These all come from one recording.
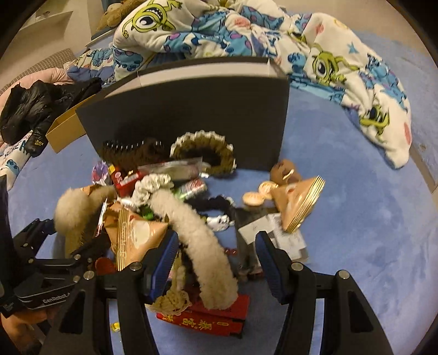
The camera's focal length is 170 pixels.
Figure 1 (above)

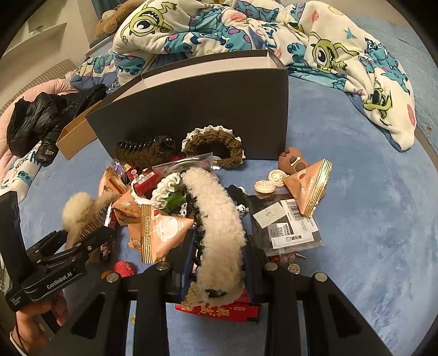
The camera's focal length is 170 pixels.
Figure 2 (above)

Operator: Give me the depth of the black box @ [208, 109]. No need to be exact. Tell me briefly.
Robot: Around 172 mm.
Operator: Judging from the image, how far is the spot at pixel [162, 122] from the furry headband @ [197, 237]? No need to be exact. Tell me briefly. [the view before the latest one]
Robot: About 135 mm, straight-line.
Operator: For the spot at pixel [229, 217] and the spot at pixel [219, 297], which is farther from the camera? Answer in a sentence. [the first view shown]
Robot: The spot at pixel [229, 217] lies farther out.
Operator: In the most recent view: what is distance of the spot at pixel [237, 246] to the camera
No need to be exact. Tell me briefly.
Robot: About 94 mm.
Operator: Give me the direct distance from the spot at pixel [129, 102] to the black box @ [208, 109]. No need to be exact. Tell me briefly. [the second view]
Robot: ~104 mm
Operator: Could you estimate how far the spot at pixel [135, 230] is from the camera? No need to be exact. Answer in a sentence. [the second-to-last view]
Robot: The camera is 126 mm from the spot at pixel [135, 230].
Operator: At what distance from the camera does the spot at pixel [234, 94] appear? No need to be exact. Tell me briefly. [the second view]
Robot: 154 mm or so.
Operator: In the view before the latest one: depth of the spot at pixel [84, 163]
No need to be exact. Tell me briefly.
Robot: Looks like 283 mm.
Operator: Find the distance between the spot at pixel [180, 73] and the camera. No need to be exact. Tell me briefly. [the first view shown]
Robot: Somewhere near 300 mm.
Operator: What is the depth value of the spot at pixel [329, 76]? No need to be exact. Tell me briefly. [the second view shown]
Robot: 375 mm.
